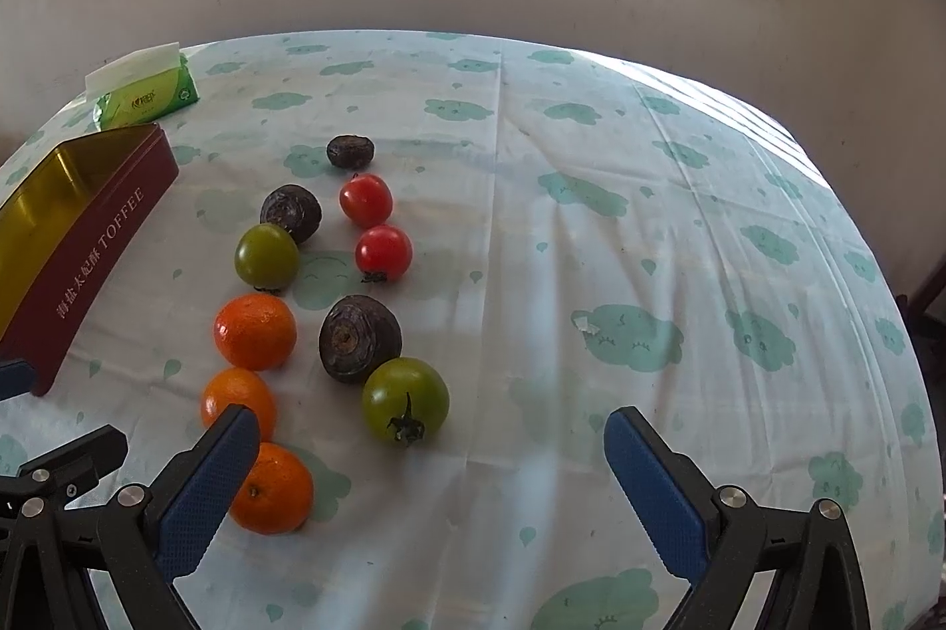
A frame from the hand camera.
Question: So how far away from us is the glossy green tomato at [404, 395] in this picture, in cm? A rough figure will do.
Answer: I'd estimate 15 cm.

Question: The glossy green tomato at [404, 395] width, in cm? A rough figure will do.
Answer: About 3 cm, judging by the image.

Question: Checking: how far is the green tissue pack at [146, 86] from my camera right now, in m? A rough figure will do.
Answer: Roughly 0.35 m.

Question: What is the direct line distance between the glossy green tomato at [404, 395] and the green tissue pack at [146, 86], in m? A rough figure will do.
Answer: roughly 0.47 m

